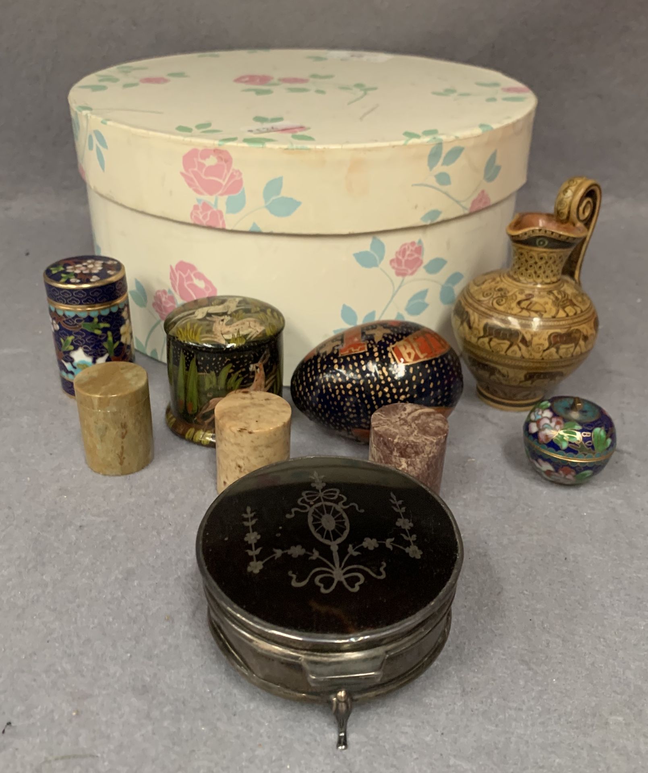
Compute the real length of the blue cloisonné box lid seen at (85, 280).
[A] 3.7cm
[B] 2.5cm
A
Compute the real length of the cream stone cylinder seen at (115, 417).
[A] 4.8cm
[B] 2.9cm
A
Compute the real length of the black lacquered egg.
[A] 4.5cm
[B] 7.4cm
B
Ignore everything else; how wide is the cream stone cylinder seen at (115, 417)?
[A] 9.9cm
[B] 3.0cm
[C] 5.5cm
B
